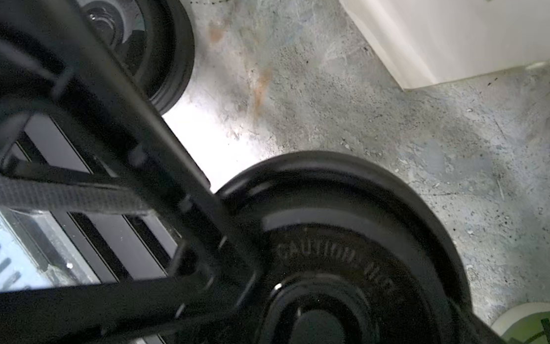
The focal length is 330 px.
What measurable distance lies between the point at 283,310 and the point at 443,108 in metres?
0.155

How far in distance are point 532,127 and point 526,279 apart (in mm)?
83

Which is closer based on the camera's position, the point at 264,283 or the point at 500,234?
the point at 264,283

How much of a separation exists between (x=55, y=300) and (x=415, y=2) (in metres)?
0.131

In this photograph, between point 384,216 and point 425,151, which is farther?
point 425,151

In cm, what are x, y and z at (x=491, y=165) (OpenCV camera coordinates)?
(12.6, -0.5, 19.4)

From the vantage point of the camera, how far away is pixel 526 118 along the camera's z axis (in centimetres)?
18.7

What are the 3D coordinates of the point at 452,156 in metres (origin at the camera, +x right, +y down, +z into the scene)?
(0.105, -0.009, 0.195)

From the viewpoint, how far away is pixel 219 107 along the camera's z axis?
0.669 feet

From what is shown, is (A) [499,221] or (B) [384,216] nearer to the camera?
(B) [384,216]

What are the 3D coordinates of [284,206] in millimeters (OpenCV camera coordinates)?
(3, 8, 87)

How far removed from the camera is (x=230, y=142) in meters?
0.207

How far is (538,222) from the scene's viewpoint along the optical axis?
0.196m

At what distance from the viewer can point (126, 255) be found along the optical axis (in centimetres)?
22.6

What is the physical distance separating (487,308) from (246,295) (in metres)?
0.184

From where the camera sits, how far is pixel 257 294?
9.1 centimetres

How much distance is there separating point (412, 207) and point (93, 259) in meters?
0.212

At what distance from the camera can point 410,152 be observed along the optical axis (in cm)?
19.7

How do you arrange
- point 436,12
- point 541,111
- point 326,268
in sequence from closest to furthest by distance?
point 326,268, point 436,12, point 541,111

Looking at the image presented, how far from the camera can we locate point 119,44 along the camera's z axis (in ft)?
0.572

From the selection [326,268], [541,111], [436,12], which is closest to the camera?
[326,268]

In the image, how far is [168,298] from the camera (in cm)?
7.6

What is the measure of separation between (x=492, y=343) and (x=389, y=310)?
0.95 inches
